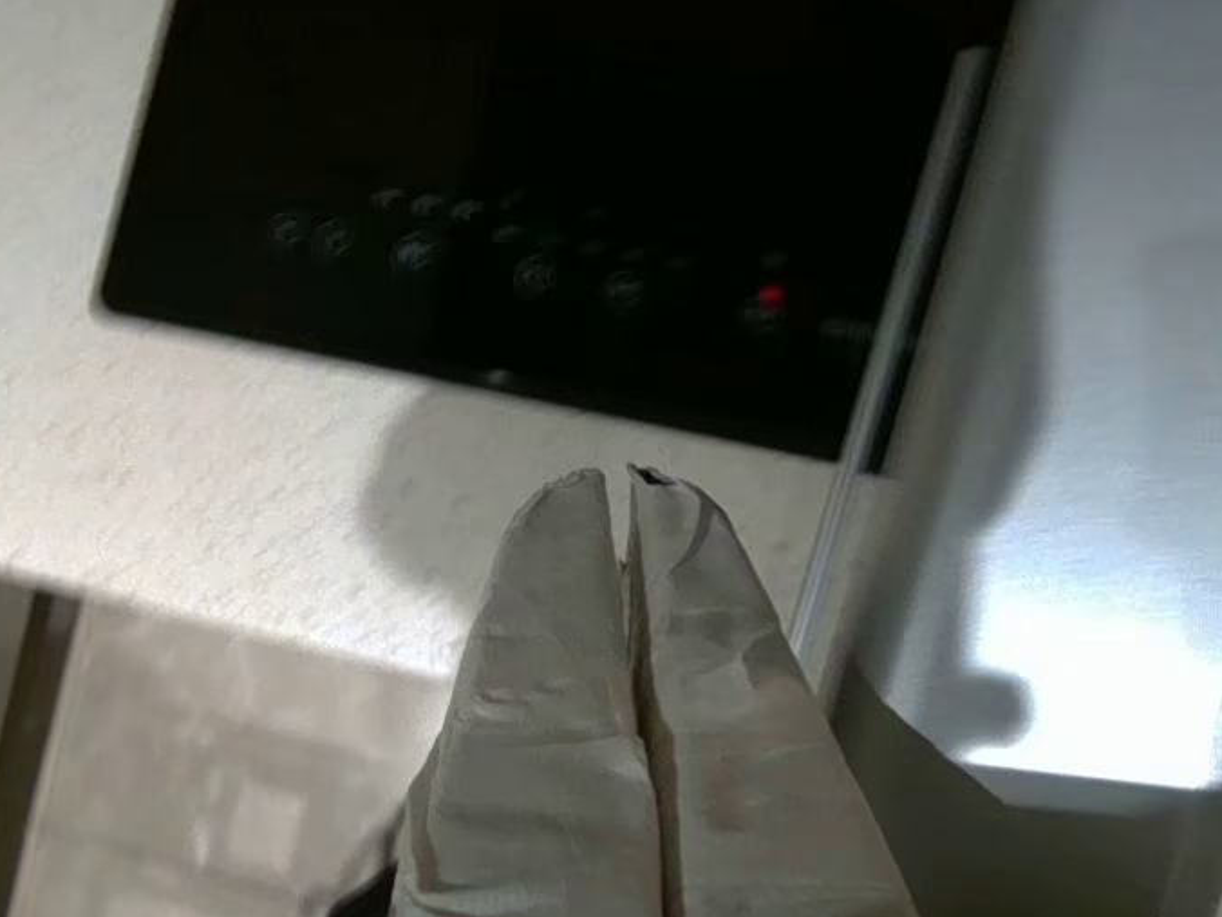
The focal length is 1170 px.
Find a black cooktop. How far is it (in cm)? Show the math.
Pixel: (526, 161)
Edge pixels: (164, 35), (911, 189)
Size in the image = sqrt((911 - 164)**2 + (189 - 35)**2) = 763 px
Real size ~ 27.4 cm
Depth = focal length * real size / size in the image = 1170 * 27.4 / 763 = 42.0 cm
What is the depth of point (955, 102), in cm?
36.2
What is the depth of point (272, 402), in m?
0.42
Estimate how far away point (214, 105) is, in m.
0.43
